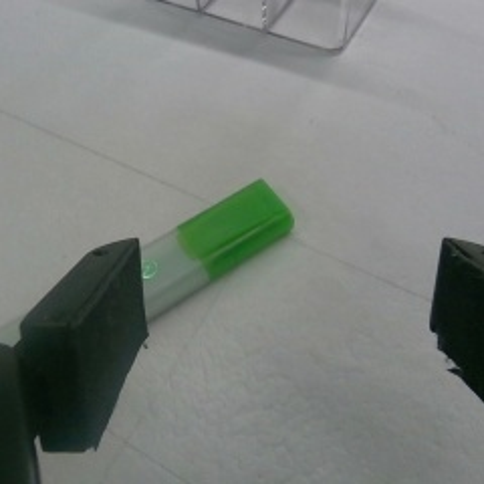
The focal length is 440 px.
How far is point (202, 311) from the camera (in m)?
0.166
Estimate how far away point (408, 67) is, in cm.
22.1
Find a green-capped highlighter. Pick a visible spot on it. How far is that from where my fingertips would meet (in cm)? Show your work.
Where the fingertips would meet: pixel (283, 275), depth: about 11.2 cm
Green-capped highlighter: pixel (230, 232), depth: about 16.6 cm
Ahead = object depth - fingertip depth = 16.6 - 11.2 = 5.4 cm
Right of the fingertips: about -1.6 cm
Down from the fingertips: about -1.2 cm
Distance = sqrt(ahead^2 + right^2 + down^2) = sqrt(5.4^2 + (-1.6)^2 + (-1.2)^2) = 5.8 cm
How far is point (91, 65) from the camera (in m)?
0.236
